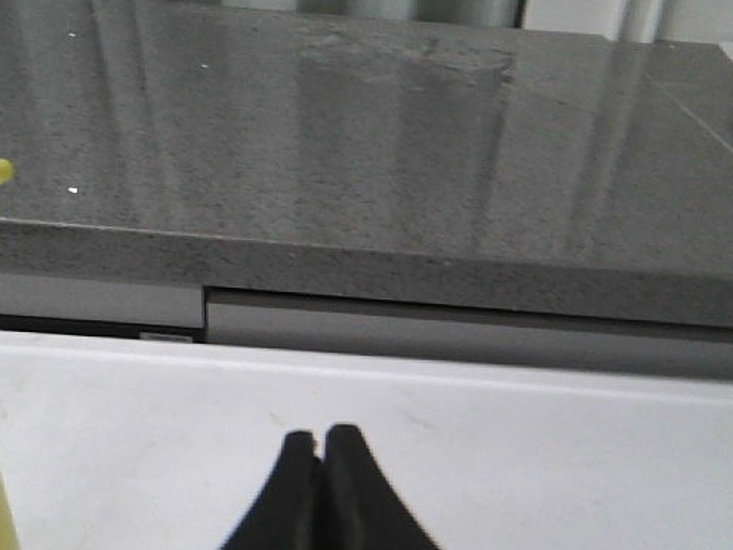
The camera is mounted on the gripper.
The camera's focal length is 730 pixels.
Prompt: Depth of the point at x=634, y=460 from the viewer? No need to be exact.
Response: Approximately 0.48 metres

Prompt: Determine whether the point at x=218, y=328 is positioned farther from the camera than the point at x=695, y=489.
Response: Yes

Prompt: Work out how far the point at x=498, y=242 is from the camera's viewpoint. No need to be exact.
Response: Approximately 0.51 metres

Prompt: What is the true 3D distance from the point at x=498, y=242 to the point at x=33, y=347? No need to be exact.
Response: Approximately 0.34 metres

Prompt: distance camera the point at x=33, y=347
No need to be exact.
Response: Approximately 0.51 metres

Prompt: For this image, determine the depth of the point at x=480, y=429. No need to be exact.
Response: Approximately 0.49 metres

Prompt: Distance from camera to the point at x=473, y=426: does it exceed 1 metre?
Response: No

